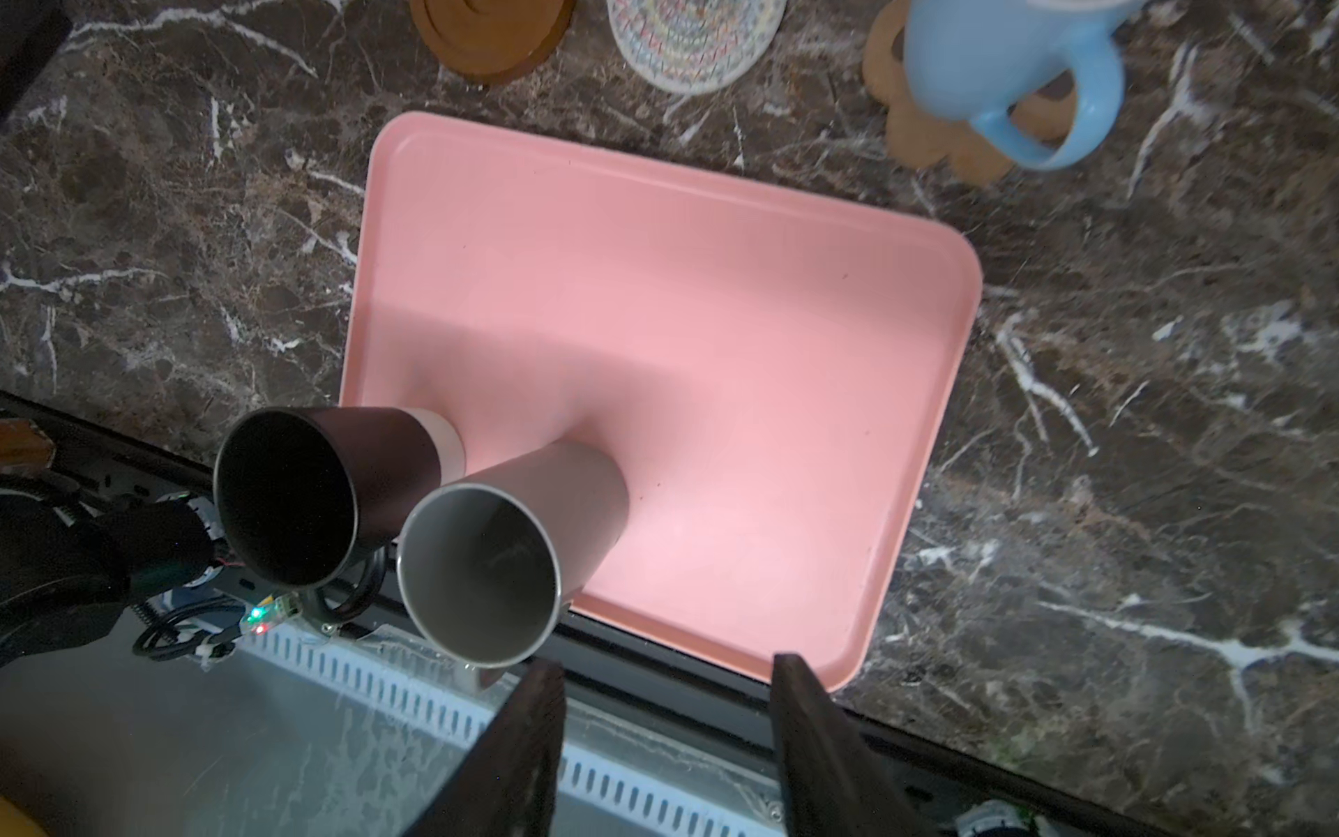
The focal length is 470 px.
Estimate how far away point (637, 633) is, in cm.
31.6
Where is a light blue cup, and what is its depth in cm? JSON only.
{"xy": [983, 54], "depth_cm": 18.4}
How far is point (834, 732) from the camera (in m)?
0.072
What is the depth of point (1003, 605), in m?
0.277
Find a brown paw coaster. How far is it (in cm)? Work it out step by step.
Location: (490, 39)
Endpoints: (425, 42), (558, 42)
Size in pixels = 558 - 425 = 133 px
Physical size ≈ 8.7 cm
Distance from the camera = focal length * physical size / size in pixels = 470 * 8.7 / 133 = 30.7 cm
